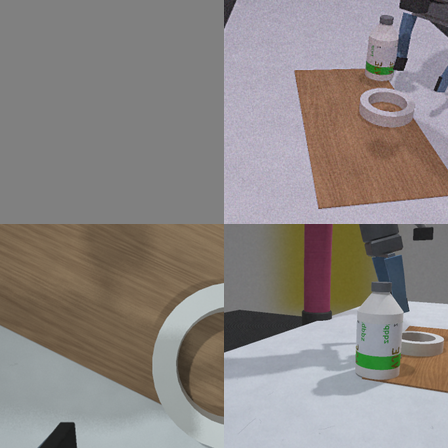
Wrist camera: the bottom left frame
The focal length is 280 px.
[request] Find which of the point at column 138, row 234 and the point at column 192, row 418 lies farther from the camera.
[reply] The point at column 138, row 234
[request] Distance of the point at column 125, row 326 from the lens?
[reply] About 0.212 metres
[request] Determine whether the point at column 176, row 408 or the point at column 24, row 297 is closer to the camera.
[reply] The point at column 176, row 408
[request] Tell me the distance from the camera to the point at column 121, row 298.
[reply] About 0.214 metres
[request] How far from the camera would you say the point at column 166, row 238 is?
[reply] About 0.207 metres
